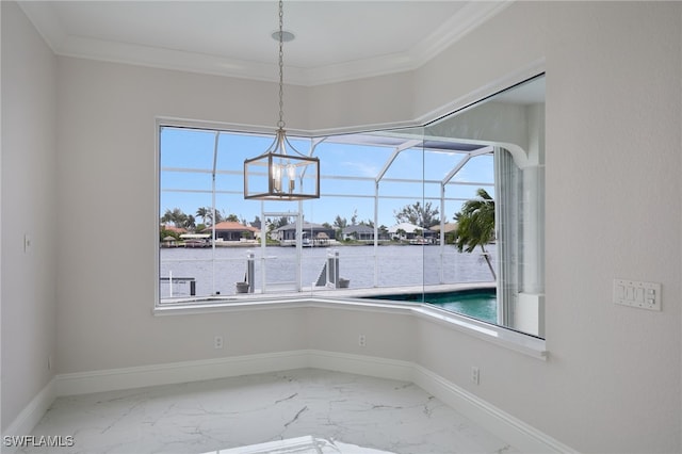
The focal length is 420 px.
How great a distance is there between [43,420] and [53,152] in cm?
199

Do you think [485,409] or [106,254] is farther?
[106,254]

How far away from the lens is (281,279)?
4.23 meters

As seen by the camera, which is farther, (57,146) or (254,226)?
(254,226)

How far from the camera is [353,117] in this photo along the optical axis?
3953mm

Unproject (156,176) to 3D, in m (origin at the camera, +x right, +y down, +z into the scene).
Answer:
(-1.64, -0.45, 3.72)

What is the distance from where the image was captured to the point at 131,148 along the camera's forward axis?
3.57m

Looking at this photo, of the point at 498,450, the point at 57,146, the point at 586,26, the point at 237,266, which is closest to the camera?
the point at 586,26

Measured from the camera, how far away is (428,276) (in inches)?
145

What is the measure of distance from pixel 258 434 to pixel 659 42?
3.03 m

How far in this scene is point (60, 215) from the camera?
338 cm

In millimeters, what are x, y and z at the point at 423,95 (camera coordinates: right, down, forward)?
(704, -1121, 3578)

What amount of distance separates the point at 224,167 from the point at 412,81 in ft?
6.41

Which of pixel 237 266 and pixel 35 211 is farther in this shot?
pixel 237 266

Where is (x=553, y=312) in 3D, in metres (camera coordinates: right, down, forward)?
(1.18, 0.48, 2.34)

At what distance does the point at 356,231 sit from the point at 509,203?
1.71 meters

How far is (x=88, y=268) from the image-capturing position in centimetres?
346

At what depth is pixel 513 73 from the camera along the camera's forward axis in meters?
2.63

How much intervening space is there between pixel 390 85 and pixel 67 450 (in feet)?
11.8

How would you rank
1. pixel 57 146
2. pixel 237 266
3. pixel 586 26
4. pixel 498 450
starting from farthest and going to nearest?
pixel 237 266 > pixel 57 146 > pixel 498 450 > pixel 586 26

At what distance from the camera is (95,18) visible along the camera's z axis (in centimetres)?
306

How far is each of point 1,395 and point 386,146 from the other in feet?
11.1

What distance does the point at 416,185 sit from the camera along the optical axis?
390 cm
